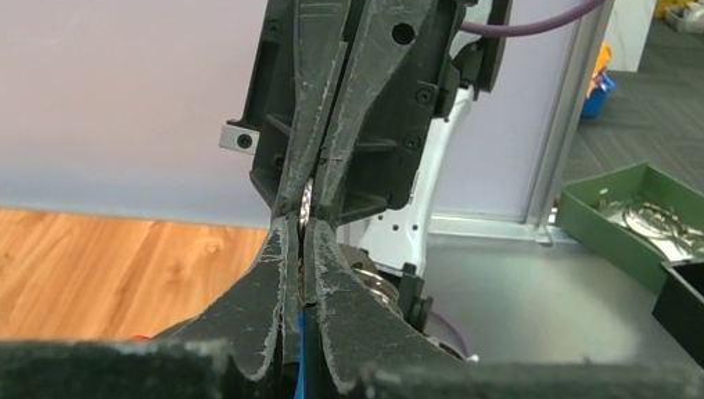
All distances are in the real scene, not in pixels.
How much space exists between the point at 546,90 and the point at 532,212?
0.19 meters

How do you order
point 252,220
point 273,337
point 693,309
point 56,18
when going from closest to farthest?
1. point 273,337
2. point 693,309
3. point 56,18
4. point 252,220

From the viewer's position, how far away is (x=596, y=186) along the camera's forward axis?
0.93 m

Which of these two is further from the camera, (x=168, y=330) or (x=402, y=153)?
(x=168, y=330)

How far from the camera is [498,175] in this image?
89.2 cm

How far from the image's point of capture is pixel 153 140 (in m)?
0.86

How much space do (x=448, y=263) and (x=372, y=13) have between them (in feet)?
2.19

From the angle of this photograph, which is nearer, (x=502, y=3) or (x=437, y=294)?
(x=502, y=3)

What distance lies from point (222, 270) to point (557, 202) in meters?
0.51

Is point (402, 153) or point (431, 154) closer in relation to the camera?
point (402, 153)

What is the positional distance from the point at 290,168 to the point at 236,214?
0.79 m

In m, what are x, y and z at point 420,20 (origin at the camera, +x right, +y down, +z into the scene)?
(0.022, -0.059, 0.195)

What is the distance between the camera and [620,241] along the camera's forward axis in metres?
0.83

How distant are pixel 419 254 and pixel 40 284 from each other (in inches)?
18.76

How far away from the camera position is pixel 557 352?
0.72 metres

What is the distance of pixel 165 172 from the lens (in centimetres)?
89.0

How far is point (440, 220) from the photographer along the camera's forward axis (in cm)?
90.6

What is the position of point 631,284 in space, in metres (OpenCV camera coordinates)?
(0.367, 0.111, 0.828)

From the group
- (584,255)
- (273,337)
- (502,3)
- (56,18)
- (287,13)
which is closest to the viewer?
(273,337)

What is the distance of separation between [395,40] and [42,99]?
777 mm

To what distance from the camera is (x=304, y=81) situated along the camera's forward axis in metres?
0.18

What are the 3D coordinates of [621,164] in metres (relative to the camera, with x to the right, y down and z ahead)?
(1.262, -0.171, 2.907)

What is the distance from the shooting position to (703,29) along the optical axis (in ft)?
15.25
